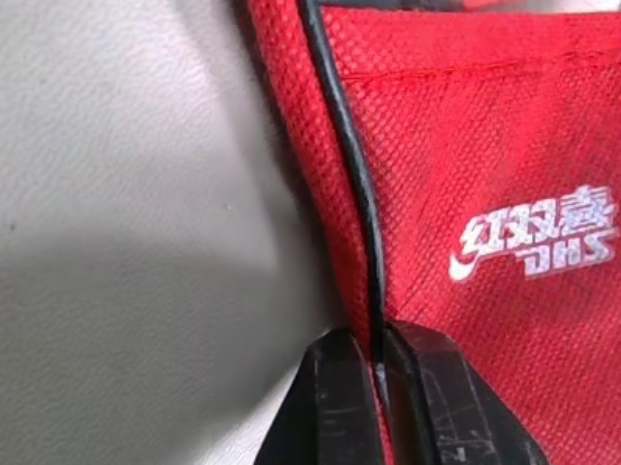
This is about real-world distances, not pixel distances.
The direct distance between pixel (170, 363) and pixel (157, 437) works out to 12 millimetres.
Looking at pixel (92, 50) and pixel (444, 314), the camera sits closer to pixel (92, 50).
Between pixel (42, 279) and pixel (589, 349), the distance is 96 millimetres.
In terms of distance to the camera, between pixel (42, 279) and pixel (589, 349) the larger belongs to pixel (589, 349).
The actual distance between pixel (92, 50) and pixel (444, 314) is close to 68 millimetres.
The z-distance from the camera to pixel (170, 363) is 89 millimetres.
